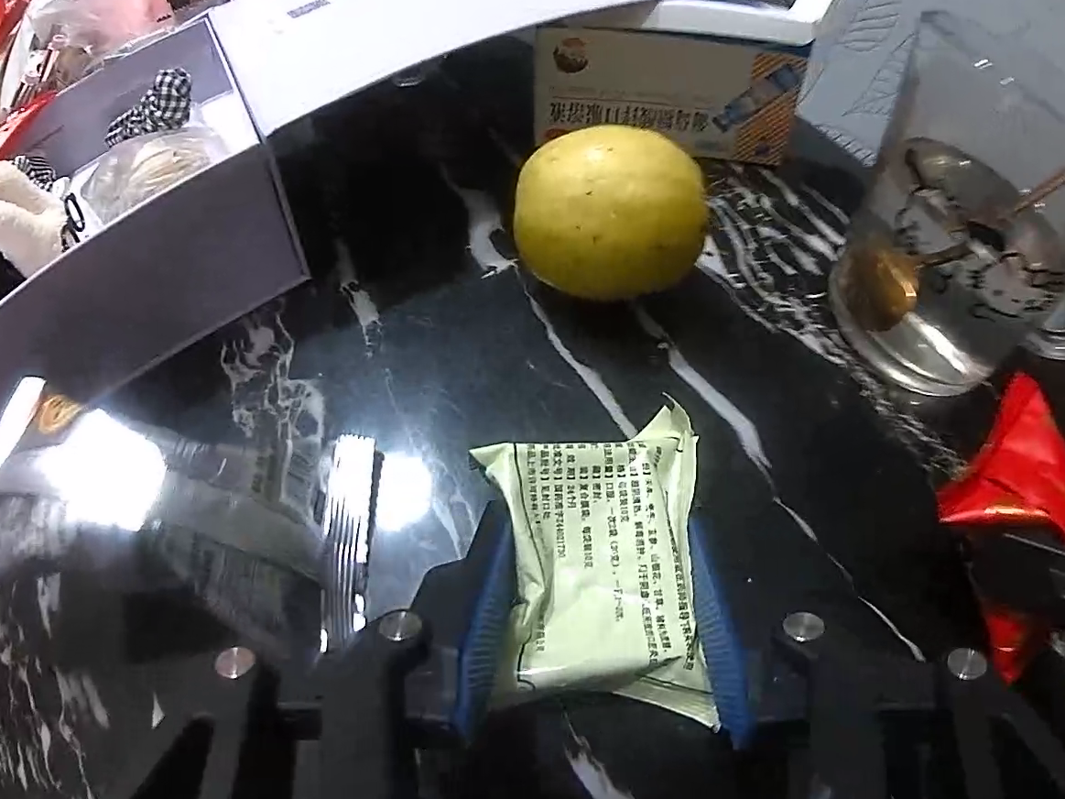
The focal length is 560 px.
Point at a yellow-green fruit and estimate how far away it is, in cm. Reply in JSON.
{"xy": [610, 217], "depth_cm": 14.7}
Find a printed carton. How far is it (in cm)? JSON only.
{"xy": [672, 89], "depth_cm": 21.5}
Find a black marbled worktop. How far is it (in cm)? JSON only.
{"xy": [379, 341], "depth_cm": 16.9}
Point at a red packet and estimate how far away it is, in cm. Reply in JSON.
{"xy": [1020, 487], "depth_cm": 10.3}
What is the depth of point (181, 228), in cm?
13.2
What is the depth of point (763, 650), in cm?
7.5
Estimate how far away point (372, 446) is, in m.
0.148
